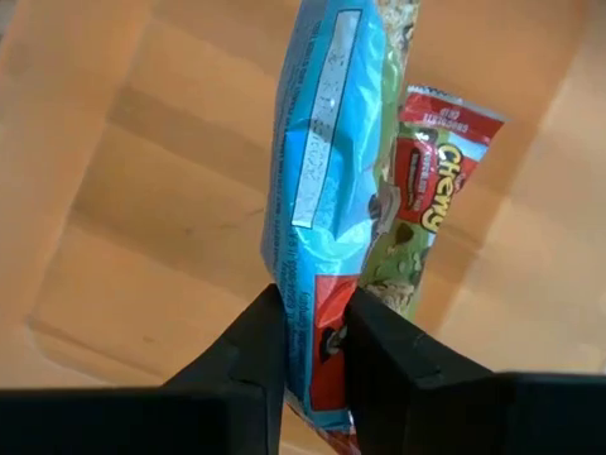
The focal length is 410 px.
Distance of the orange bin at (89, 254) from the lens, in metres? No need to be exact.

0.16 m

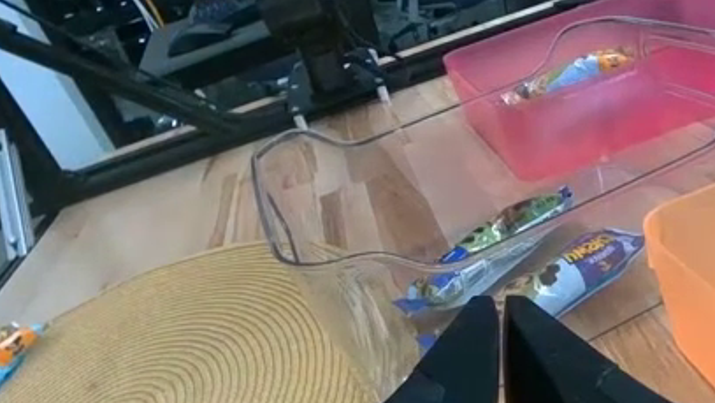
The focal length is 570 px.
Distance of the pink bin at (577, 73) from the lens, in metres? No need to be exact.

0.43 m

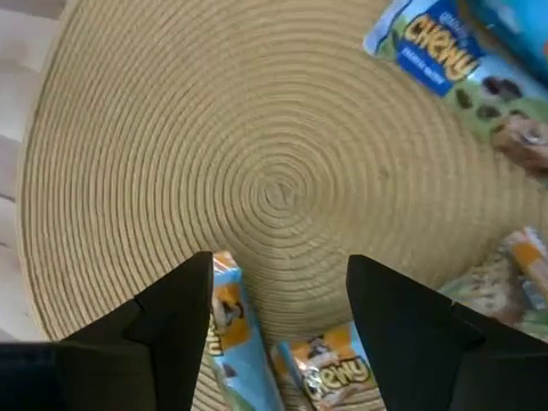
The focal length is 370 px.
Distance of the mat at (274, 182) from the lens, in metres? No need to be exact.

0.21 m

